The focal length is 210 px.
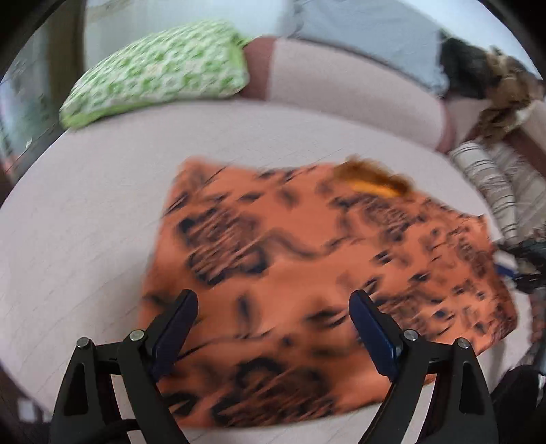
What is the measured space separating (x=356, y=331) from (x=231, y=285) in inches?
3.81

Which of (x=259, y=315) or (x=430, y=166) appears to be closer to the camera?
(x=259, y=315)

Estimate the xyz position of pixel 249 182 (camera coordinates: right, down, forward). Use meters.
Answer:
(-0.025, -0.052, 0.210)

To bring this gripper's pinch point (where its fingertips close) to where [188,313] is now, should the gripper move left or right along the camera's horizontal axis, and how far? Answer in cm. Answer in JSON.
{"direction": "left", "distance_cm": 4.2}

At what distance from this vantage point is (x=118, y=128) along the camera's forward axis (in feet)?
1.04

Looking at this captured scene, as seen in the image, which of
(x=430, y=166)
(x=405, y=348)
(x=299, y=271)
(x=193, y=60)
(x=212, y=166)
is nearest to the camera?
(x=405, y=348)

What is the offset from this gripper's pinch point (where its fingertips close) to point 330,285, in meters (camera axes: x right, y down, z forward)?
(0.044, 0.005, 0.024)

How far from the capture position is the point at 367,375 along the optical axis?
105 millimetres

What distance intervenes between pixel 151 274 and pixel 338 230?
0.16 metres

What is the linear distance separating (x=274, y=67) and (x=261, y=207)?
530 mm

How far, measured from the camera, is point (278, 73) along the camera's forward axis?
0.48 meters

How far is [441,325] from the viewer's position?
0.13 meters

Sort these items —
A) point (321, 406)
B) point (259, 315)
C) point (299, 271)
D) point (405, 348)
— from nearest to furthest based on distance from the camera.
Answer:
point (405, 348) → point (321, 406) → point (259, 315) → point (299, 271)

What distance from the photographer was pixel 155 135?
306mm

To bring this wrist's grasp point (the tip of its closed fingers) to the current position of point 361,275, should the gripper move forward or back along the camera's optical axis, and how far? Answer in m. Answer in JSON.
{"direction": "forward", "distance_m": 0.034}

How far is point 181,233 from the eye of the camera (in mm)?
158

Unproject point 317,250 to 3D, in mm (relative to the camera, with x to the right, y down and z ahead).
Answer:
(37, 15, 174)

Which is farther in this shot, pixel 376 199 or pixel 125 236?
pixel 376 199

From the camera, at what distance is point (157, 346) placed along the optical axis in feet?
0.20

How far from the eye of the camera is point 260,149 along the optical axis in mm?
311

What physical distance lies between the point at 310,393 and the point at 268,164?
0.893 feet

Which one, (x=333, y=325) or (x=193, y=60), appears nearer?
(x=333, y=325)

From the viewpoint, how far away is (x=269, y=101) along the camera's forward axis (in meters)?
0.53

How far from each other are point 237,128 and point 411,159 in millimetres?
431

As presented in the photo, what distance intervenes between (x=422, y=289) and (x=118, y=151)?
0.46 m

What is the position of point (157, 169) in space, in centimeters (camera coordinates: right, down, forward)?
(-15.9, -8.8, 24.8)

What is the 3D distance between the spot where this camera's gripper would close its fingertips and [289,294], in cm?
2.1
